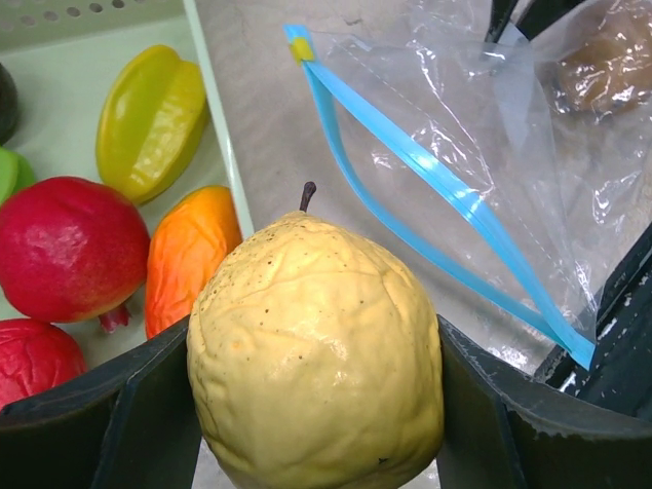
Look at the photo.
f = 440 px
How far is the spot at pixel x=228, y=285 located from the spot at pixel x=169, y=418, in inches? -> 1.3 inches
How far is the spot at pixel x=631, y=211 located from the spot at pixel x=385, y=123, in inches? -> 7.5 inches
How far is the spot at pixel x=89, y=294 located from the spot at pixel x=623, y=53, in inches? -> 13.8 inches
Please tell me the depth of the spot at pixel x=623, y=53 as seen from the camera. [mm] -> 281 millimetres
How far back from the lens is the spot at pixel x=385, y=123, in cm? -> 23.8 centimetres
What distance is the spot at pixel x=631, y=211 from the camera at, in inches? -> 11.5 inches
